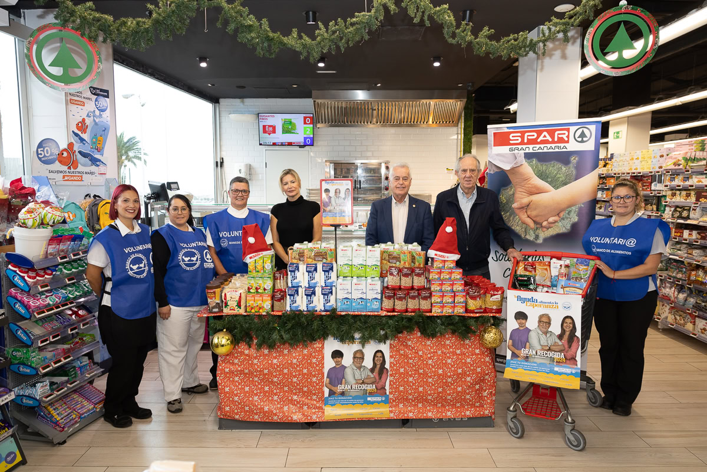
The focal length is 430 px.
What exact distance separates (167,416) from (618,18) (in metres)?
4.95

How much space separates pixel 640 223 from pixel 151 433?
3.81m

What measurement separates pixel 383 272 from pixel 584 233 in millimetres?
2060

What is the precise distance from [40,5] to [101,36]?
597mm

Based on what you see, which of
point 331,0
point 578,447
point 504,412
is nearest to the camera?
point 578,447

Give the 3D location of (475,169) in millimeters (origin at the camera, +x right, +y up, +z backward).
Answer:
(1010, 555, -3537)

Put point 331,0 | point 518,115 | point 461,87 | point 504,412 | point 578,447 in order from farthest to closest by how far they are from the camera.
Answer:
1. point 461,87
2. point 518,115
3. point 331,0
4. point 504,412
5. point 578,447

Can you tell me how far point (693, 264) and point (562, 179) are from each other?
270 centimetres

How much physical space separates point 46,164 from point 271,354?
329 cm

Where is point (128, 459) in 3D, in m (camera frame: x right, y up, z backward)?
(-1.43, -1.42, -2.72)

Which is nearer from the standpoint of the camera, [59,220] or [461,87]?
[59,220]

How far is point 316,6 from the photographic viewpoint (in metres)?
4.27

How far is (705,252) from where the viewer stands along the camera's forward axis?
4965mm

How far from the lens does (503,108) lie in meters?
10.3

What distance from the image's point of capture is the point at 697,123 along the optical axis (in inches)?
462

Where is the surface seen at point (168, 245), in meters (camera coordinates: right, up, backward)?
(-1.38, -0.07, -3.18)

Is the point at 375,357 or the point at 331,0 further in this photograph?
the point at 331,0

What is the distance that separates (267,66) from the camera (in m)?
6.43

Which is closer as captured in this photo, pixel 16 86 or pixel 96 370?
pixel 96 370

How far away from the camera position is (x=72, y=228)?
316 cm

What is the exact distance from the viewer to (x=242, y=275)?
10.5ft

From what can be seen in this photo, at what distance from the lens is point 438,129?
8.91 meters

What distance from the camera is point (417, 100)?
26.6ft
